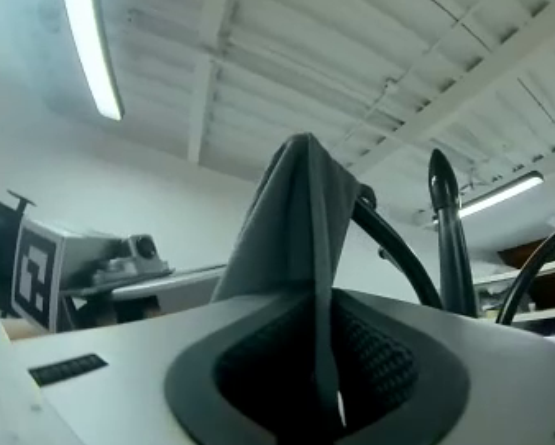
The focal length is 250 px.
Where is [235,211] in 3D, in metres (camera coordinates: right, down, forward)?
(-0.410, -0.107, 2.485)

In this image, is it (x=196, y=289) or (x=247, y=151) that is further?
(x=247, y=151)

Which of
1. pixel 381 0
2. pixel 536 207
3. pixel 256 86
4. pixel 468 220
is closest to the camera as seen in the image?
pixel 381 0

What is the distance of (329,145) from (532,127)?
1.786m

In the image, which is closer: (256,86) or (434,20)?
(434,20)

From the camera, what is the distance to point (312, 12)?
3.205 feet

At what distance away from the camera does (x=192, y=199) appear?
2.385m

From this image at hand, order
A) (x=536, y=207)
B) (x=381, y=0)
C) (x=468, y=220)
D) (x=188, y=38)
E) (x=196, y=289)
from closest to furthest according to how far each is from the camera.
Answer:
(x=196, y=289), (x=381, y=0), (x=188, y=38), (x=536, y=207), (x=468, y=220)

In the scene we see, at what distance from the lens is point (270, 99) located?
1.679 meters

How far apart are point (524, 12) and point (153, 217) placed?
3.036 m

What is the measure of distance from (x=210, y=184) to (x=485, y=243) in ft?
12.440

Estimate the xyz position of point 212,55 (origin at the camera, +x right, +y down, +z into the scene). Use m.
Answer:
(-0.392, -0.881, 1.167)

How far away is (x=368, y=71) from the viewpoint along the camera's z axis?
4.106 feet

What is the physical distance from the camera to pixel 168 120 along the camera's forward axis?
2.146 m

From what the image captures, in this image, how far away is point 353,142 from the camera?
1957mm

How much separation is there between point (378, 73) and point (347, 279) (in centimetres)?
188.4

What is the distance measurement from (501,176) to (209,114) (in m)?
3.008

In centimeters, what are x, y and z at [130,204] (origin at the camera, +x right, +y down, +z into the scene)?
(-133.4, -11.7, 219.2)

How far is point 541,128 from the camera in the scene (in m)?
1.222

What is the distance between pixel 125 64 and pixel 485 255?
4869 mm

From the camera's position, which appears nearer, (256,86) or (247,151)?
(256,86)

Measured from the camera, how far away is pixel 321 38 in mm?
1119

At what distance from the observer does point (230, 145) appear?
2.367m
